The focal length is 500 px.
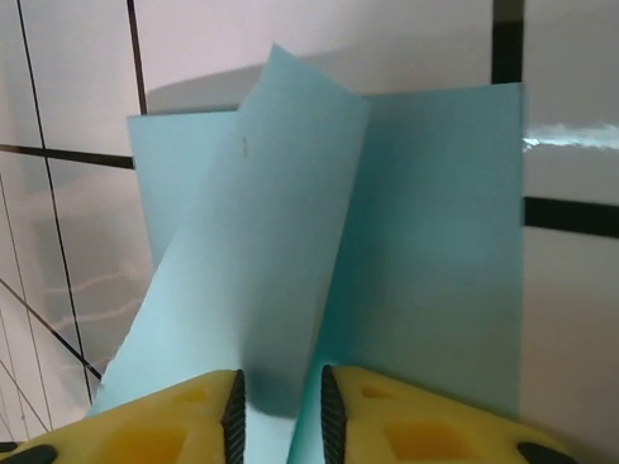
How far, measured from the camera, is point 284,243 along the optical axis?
0.297 feet

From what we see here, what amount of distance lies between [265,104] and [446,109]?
0.033 meters

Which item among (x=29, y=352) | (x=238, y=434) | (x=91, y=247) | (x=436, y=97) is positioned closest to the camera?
(x=436, y=97)

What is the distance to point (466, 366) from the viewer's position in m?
0.078

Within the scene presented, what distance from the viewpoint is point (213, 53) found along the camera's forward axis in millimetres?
104

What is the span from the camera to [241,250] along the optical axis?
96 mm

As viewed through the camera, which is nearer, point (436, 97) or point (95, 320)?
point (436, 97)

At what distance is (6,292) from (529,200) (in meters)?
0.375

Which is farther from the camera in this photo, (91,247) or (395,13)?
(91,247)

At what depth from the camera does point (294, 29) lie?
0.086 m

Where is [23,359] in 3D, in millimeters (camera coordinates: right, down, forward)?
(-211, 94, 356)

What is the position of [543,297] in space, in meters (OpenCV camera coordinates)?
(0.030, 0.008, 0.067)

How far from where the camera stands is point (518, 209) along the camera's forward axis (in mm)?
66

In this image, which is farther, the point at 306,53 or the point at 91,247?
the point at 91,247

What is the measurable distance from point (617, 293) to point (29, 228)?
0.880 ft

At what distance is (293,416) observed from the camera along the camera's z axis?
10.0 centimetres

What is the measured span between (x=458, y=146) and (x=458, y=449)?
1.63 inches

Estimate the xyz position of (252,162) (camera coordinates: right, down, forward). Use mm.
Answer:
(-11, -13, 91)

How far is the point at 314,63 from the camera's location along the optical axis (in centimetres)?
8.5

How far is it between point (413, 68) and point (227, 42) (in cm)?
4.5

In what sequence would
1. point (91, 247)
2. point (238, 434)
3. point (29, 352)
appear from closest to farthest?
point (238, 434)
point (91, 247)
point (29, 352)

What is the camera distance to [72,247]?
0.677 feet
